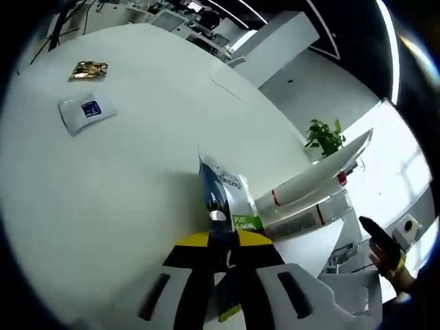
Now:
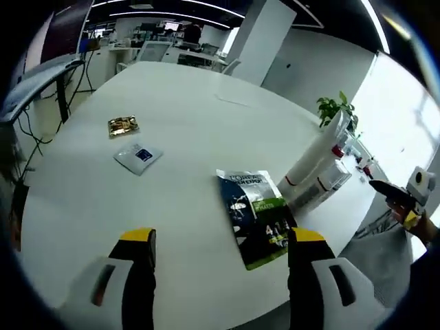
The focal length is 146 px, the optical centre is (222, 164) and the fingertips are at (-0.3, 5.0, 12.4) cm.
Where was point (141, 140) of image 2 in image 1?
[98, 90]
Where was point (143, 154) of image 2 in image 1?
[90, 107]
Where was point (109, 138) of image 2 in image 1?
[68, 80]
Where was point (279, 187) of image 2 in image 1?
[258, 202]
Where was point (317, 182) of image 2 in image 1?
[316, 211]
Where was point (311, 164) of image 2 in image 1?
[309, 187]
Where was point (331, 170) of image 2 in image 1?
[335, 201]
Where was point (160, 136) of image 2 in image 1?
[124, 93]
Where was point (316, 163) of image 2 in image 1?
[317, 187]
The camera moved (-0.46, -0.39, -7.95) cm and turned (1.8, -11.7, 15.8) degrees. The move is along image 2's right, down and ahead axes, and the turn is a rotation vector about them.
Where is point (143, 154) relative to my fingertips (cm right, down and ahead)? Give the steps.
Same point in image 1: (90, 107)
Lens distortion: too large to triangulate
Depth ≈ 21.2 cm
Right of the camera ≈ -13.0 cm
Down from the camera ≈ -1.7 cm
From the fingertips = (right, down, depth) − fingertips = (-13.0, -1.7, 21.2) − (-0.3, 5.0, 12.4) = (-12.7, -6.7, 8.8) cm
Would the fingertips close on that exact spot? no
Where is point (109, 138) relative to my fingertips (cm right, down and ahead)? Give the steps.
Same point in image 1: (68, 80)
Lens distortion: too large to triangulate
Depth ≈ 20.5 cm
Right of the camera ≈ -20.9 cm
Down from the camera ≈ -4.8 cm
From the fingertips = (right, down, depth) − fingertips = (-20.9, -4.8, 20.5) − (-0.3, 5.0, 12.4) = (-20.6, -9.8, 8.1) cm
Would the fingertips close on that exact spot? no
